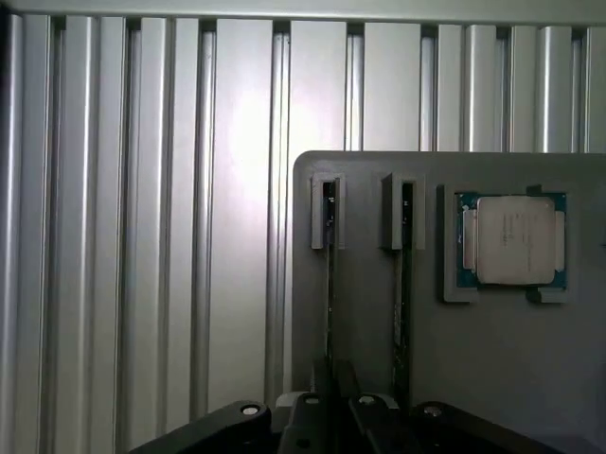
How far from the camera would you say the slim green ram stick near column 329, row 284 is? The camera is separated from the slim green ram stick near column 329, row 284 by 7.5 in.
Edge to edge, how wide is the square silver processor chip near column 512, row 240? A gripper closing on the square silver processor chip near column 512, row 240 needs an opening of about 1.5 in.
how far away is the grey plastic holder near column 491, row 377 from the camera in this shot The distance between the lens and the grey plastic holder near column 491, row 377 is 7.4 in.
